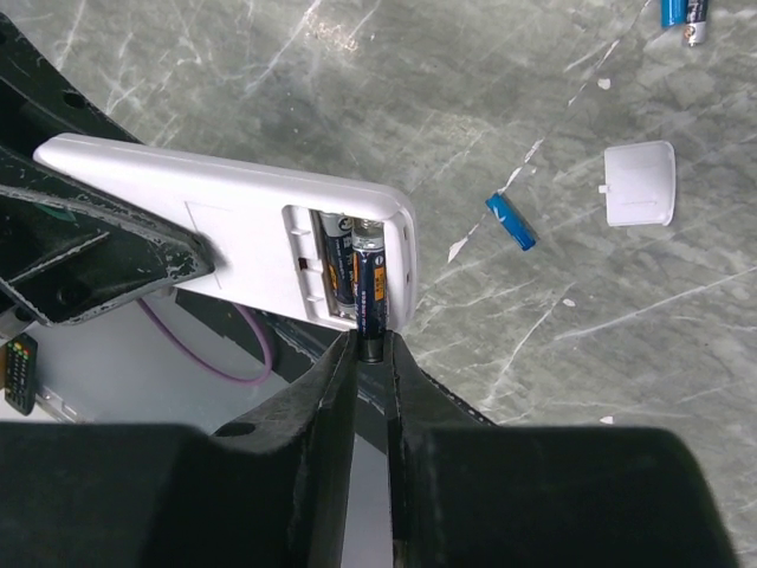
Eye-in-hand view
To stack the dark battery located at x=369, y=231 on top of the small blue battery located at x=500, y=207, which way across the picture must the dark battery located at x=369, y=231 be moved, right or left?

right

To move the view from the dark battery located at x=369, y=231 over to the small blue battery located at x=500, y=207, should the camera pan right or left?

right

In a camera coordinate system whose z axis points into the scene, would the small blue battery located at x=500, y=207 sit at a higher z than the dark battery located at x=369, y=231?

yes

